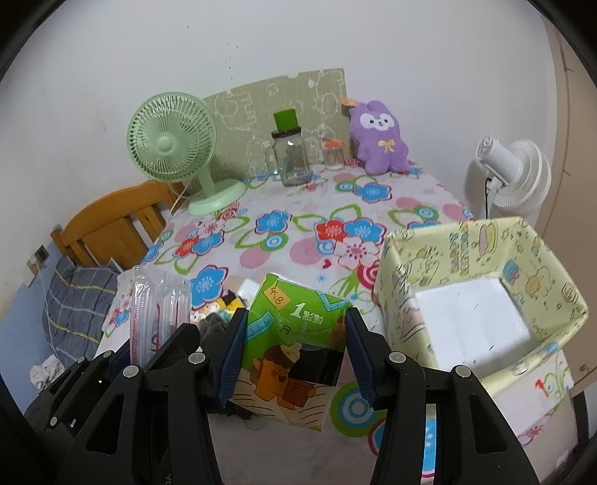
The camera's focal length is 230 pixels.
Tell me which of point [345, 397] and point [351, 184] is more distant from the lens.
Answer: point [351, 184]
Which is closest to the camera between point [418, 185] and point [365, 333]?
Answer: point [365, 333]
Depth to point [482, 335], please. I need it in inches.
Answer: 7.1in
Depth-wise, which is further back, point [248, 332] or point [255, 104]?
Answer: point [255, 104]
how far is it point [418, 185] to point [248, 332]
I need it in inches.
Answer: 19.4in
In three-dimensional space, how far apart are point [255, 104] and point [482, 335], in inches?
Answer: 27.3in
